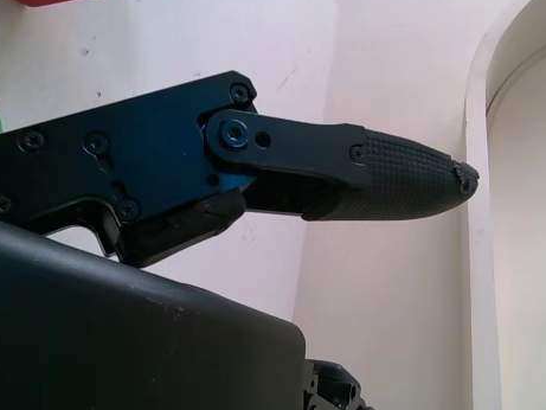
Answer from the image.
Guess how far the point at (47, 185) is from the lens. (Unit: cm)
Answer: approximately 7.7 cm
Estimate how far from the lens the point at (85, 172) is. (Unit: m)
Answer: approximately 0.080 m
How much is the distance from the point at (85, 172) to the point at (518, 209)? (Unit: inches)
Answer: approximately 31.5 in
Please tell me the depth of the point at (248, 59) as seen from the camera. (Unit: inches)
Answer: approximately 19.7 in
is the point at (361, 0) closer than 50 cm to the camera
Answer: no
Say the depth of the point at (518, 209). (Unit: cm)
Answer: approximately 75.5 cm
